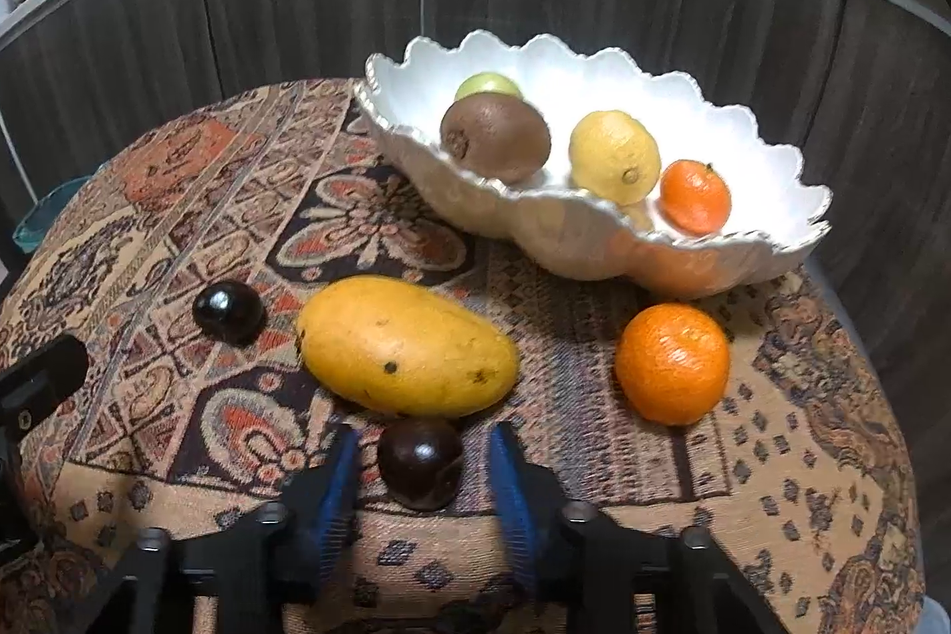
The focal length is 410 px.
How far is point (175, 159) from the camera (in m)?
0.27
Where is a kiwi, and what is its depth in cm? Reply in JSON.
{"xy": [496, 135], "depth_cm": 18.8}
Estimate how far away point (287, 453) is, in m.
0.13
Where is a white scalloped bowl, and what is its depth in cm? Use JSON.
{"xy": [570, 232], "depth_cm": 12.2}
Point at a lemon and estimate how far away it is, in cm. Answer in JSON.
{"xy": [615, 156], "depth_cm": 17.4}
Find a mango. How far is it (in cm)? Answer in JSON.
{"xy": [391, 346], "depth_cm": 11.8}
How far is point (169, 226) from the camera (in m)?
0.21
